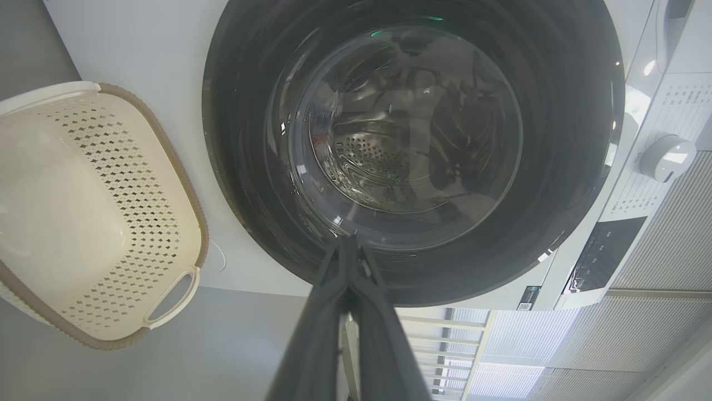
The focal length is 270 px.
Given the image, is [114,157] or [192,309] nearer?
[114,157]

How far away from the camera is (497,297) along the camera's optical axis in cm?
44.6

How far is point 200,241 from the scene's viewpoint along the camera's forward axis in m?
0.440

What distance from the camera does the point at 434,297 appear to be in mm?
395

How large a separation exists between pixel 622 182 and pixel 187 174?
58.1cm

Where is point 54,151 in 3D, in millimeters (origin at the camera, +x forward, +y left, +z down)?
(348, 406, -59)

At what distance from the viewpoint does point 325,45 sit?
290 mm

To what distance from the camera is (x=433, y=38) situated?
28.4 centimetres

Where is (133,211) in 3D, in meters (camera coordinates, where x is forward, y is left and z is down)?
(0.429, 0.356, 0.027)

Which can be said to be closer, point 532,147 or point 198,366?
point 532,147

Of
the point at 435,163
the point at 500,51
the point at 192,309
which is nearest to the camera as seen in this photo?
the point at 500,51

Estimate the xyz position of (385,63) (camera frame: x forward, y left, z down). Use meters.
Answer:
(0.308, -0.034, -0.148)

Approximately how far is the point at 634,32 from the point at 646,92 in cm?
6.1

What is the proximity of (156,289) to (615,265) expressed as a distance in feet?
2.197

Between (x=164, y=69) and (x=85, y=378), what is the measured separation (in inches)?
17.86

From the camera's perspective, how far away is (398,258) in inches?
15.57

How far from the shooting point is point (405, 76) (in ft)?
1.028

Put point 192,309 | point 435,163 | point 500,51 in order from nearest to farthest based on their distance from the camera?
point 500,51 < point 435,163 < point 192,309

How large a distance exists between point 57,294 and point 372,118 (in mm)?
481

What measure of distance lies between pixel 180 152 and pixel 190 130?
0.150 feet

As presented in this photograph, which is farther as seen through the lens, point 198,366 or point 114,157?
point 198,366

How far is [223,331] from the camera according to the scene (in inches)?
26.73

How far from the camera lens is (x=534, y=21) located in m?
0.232
